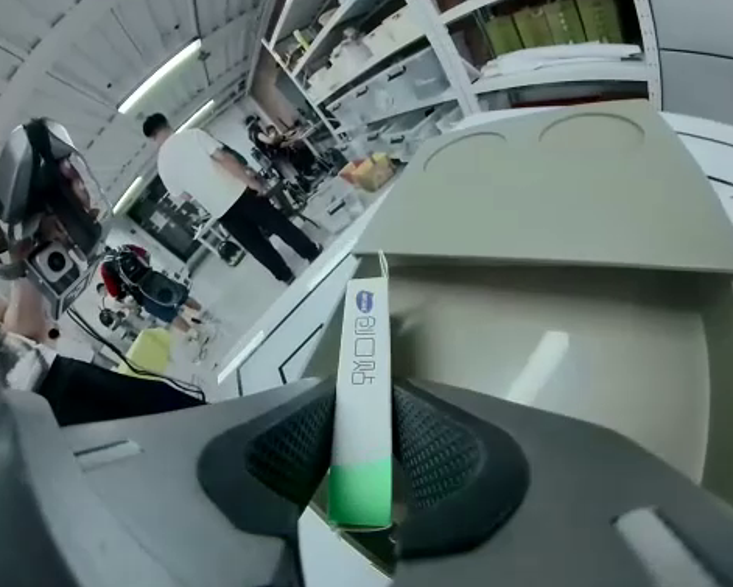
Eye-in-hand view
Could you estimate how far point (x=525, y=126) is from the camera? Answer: ~15.2 cm.
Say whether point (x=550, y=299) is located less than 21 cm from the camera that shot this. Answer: Yes.
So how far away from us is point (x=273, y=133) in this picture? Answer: ~283.2 cm.
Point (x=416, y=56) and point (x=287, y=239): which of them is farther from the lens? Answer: Point (x=287, y=239).
